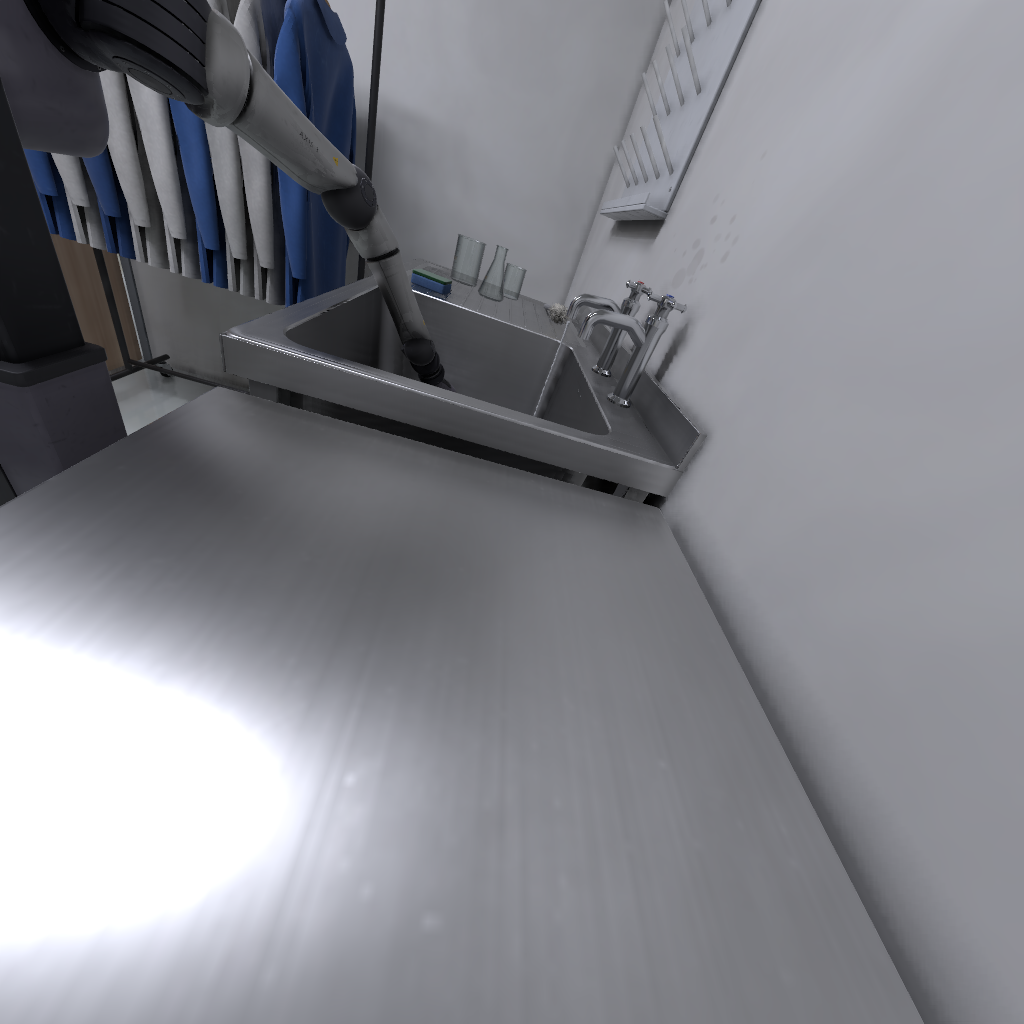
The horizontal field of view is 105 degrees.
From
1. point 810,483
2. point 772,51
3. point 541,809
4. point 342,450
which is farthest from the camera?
point 772,51

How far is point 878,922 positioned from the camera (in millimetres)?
243

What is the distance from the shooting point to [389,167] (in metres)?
1.54

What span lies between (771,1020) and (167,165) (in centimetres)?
191.4

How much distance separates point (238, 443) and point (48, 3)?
1.483 feet

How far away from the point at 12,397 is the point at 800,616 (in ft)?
2.67

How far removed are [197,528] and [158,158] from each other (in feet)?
5.00

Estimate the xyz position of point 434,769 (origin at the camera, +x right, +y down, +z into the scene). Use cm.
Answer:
(-4.4, 14.6, 22.0)

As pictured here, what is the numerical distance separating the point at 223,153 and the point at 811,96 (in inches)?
56.64

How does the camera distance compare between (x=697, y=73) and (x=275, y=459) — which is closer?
(x=275, y=459)

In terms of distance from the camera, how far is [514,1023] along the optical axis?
0.16 metres

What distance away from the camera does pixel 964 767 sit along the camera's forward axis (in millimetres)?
224

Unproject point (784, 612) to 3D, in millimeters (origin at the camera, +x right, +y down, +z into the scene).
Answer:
(250, 92, 356)

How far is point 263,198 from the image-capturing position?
116.4 centimetres

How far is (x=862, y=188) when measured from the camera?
387 millimetres

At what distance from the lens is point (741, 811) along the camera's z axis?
25.5 cm

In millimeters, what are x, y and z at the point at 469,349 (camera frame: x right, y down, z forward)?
(-113, -433, 1034)

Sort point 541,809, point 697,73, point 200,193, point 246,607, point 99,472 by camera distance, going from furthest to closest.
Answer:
point 200,193
point 697,73
point 99,472
point 246,607
point 541,809

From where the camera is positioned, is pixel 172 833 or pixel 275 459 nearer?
pixel 172 833

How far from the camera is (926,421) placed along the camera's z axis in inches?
11.20

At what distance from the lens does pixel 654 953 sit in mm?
188

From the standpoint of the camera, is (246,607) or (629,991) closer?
(629,991)

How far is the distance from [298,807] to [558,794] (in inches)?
5.49
